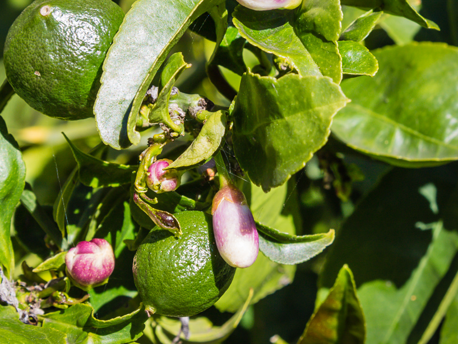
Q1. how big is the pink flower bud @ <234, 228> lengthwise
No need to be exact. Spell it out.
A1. Two centimetres

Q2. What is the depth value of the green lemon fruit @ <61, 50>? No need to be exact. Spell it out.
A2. Twenty centimetres

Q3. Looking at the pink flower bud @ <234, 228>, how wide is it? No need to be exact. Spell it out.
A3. One centimetre

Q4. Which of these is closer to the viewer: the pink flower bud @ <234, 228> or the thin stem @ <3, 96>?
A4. The pink flower bud

